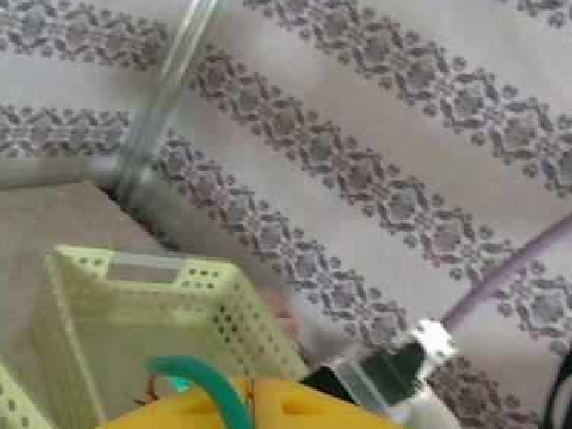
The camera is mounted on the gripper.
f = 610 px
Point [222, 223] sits 81 cm from the camera.
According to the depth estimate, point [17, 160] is 71 cm from the camera.
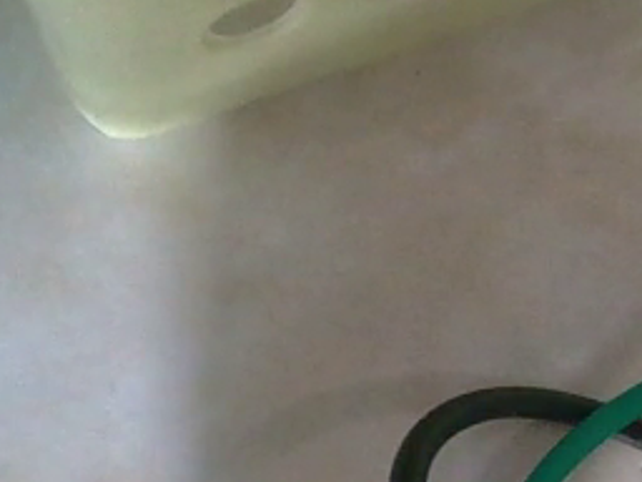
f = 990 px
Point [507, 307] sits 10 cm from the camera.
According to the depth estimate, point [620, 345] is 10 cm from the camera.
